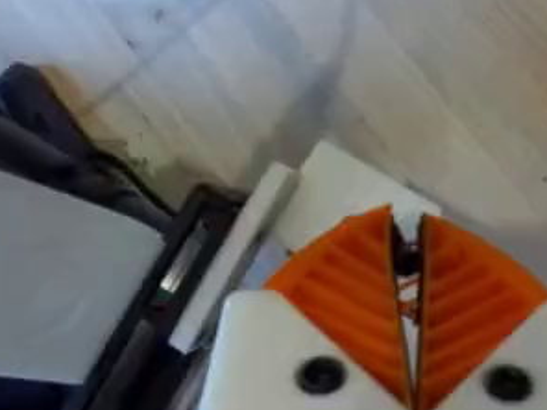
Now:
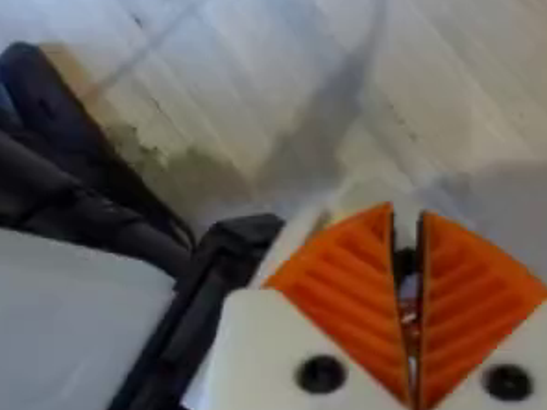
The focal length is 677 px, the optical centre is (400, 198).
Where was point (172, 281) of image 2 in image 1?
[160, 236]
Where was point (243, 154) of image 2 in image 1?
[225, 164]
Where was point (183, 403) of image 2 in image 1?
[172, 344]
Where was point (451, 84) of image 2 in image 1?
[416, 97]
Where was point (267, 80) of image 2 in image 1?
[248, 95]
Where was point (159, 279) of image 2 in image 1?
[149, 234]
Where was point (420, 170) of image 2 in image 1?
[389, 173]
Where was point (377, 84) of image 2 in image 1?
[349, 98]
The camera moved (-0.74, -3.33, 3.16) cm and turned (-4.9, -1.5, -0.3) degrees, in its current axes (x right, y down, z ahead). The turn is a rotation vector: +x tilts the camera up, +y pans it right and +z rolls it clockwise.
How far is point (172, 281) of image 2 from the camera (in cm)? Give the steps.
Same point in image 1: (160, 236)
Lens distortion: small
Without the rotation = (160, 236) rotated by (4.9, 1.5, 0.3) degrees = (180, 177)
Parallax in y = 177 − 281 = -104 px
Pixels from centre = 177 − 198 = -21 px
Depth = (focal length × move down − pixels from centre × move ahead) / parallax = (677 × (-3.33) − (-21) × 3.16) / (-104) = (-2254.41 − (-66.36)) / (-104) = -2188.05 / (-104) = 21.0 cm
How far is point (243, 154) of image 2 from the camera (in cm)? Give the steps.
Same point in image 1: (225, 164)
Lens distortion: small
Without the rotation = (225, 164) rotated by (4.9, 1.5, 0.3) degrees = (243, 105)
Parallax in y = 105 − 154 = -49 px
Pixels from centre = 105 − 198 = -93 px
Depth = (focal length × move down − pixels from centre × move ahead) / parallax = (677 × (-3.33) − (-93) × 3.16) / (-49) = (-2254.41 − (-293.88)) / (-49) = -1960.53 / (-49) = 40.0 cm
